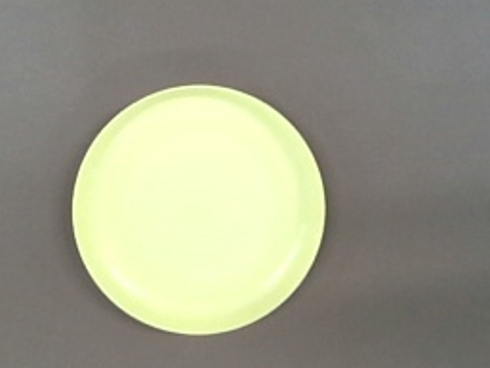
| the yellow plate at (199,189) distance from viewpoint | 55 cm |
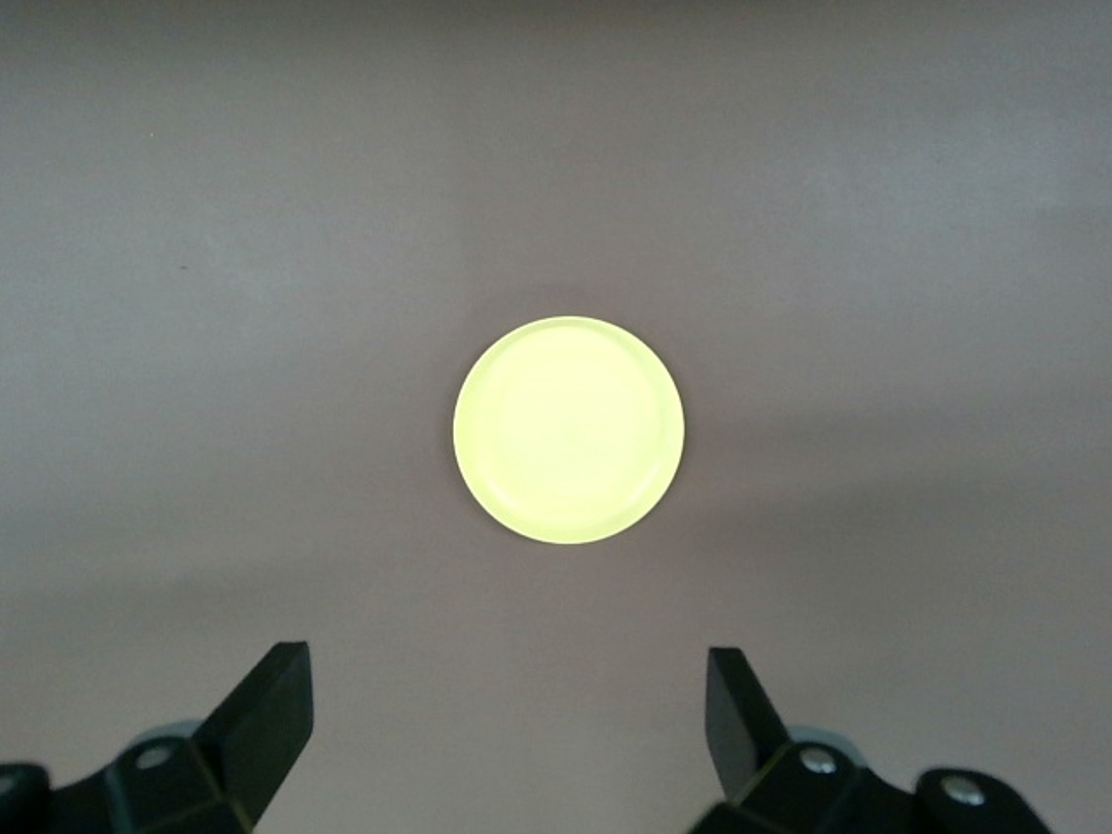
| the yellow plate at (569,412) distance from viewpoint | 55 cm |
